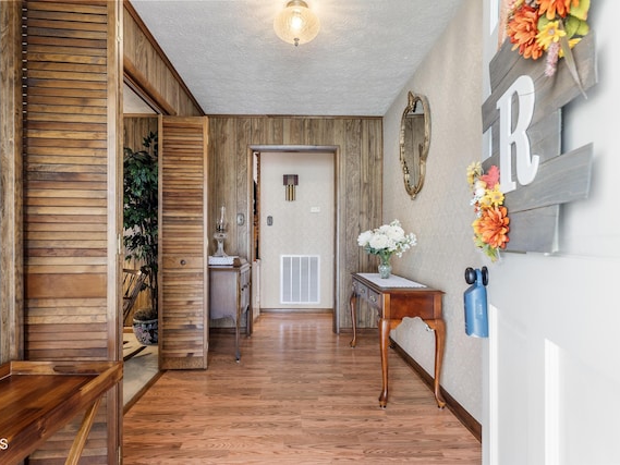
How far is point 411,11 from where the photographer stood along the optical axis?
7.07ft

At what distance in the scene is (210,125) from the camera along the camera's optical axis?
4003 mm

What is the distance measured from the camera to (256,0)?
204cm

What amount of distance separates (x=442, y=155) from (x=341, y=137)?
1.84m

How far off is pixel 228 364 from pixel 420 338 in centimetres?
161

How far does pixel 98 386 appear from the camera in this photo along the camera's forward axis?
1150 mm

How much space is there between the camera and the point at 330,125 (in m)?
4.07

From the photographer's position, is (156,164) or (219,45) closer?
(219,45)

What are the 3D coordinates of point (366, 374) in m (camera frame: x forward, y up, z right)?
(2.81, -1.12, 0.44)

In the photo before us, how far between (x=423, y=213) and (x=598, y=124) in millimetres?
2255

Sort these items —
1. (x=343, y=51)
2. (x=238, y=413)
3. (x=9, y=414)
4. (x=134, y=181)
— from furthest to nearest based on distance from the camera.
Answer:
(x=134, y=181)
(x=343, y=51)
(x=238, y=413)
(x=9, y=414)

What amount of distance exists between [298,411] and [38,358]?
143 centimetres

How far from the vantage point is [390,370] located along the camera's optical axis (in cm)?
291

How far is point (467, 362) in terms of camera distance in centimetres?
208

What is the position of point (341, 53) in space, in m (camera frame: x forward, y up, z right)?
(2.63, 1.32, 0.23)

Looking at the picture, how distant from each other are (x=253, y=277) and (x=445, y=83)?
2879mm

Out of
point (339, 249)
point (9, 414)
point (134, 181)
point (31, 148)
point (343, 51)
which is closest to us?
point (9, 414)

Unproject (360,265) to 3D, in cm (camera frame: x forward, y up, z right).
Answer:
(411, -38, 57)

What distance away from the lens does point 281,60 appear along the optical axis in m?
2.73

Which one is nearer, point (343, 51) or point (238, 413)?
point (238, 413)

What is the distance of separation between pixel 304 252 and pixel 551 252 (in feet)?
14.2

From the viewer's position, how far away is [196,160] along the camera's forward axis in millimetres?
2889
